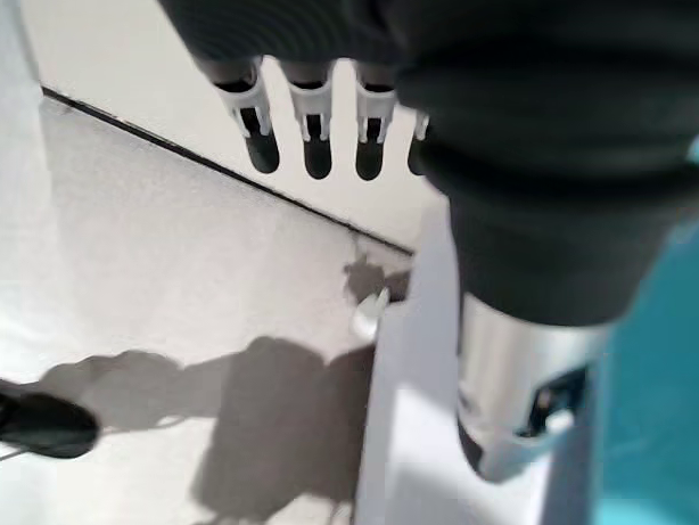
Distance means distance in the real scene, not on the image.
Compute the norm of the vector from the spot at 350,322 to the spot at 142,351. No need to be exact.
35 cm.
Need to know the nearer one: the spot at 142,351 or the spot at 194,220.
The spot at 142,351.
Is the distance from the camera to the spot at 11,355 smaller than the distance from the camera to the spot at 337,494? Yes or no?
Yes.
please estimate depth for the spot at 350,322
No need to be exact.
67 cm.
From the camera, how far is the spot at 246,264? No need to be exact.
63 cm.
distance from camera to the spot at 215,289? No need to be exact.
59 cm.
